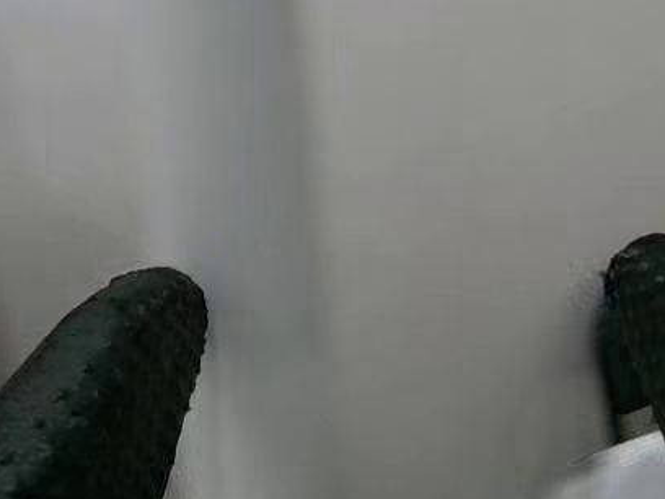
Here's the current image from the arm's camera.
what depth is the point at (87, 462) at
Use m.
0.06 meters.
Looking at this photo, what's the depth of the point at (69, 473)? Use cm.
6 centimeters.
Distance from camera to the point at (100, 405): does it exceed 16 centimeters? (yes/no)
No.
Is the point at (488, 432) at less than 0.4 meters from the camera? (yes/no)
No.
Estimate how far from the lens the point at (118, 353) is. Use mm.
73 millimeters.
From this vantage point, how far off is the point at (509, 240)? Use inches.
32 inches.
